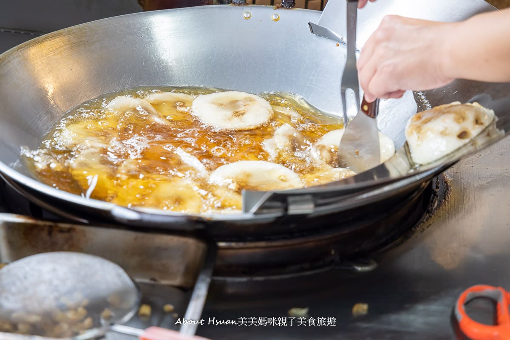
<question>Need the pale dough dumpling near <255, 176>'s length.
A: 10.4 centimetres
B: 5.6 centimetres</question>
<answer>A</answer>
<question>Checking: how far is the metal spatula near <361, 140> from my camera right now?
A: 84.9 centimetres
B: 57.1 centimetres
C: 38.4 centimetres</question>
<answer>A</answer>
<question>What's the camera depth reading for the pale dough dumpling near <255, 176>?
A: 132.1 centimetres
B: 79.9 centimetres</question>
<answer>B</answer>
